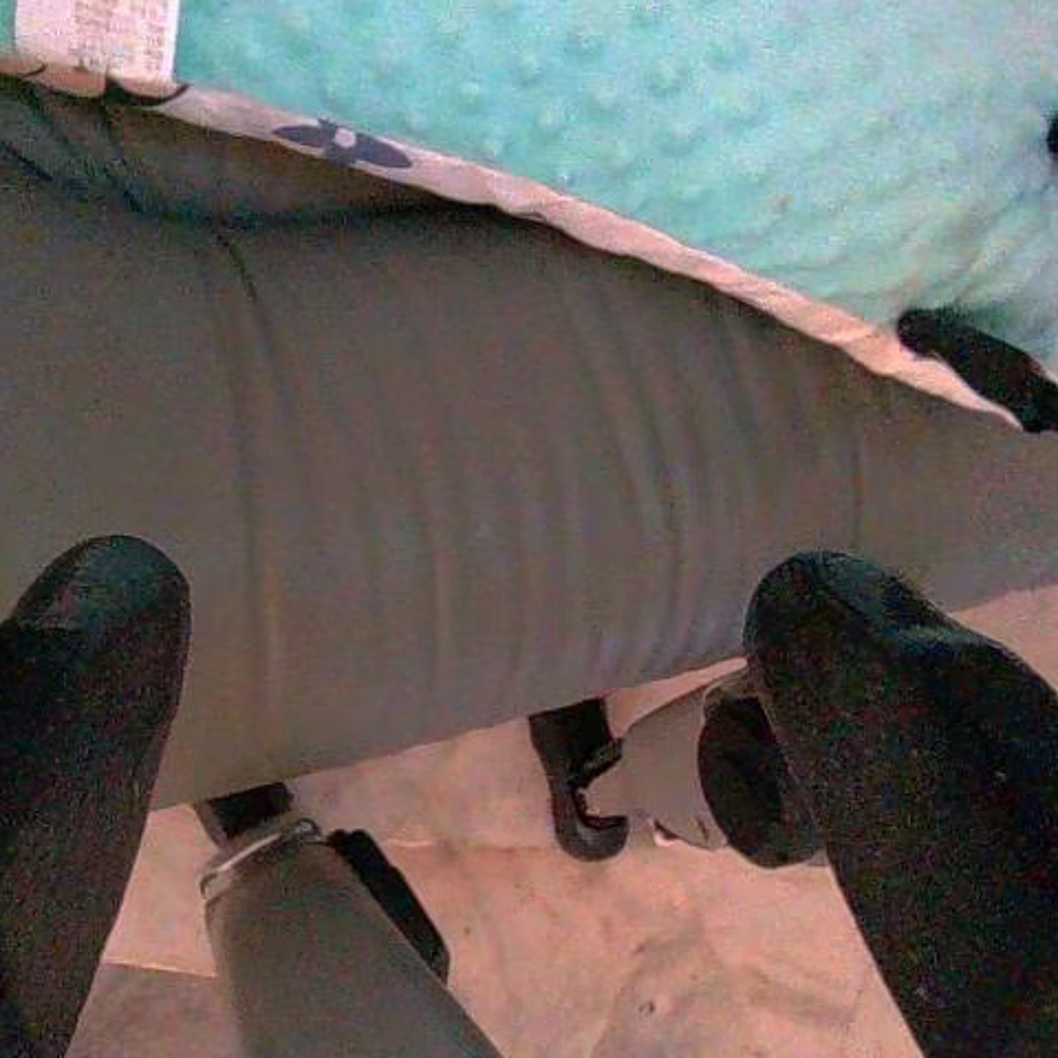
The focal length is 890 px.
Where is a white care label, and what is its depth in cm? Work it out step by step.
Pixel: (124, 38)
Opposite edges: (16, 41), (175, 41)
Apparent size = 175 − 16 = 159 px
Actual size ≈ 4.8 cm
Distance from the camera = focal length × actual size / apparent size = 890 × 4.8 / 159 = 26.9 cm
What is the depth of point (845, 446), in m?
0.367
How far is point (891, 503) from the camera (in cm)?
37.7
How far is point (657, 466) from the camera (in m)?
0.344
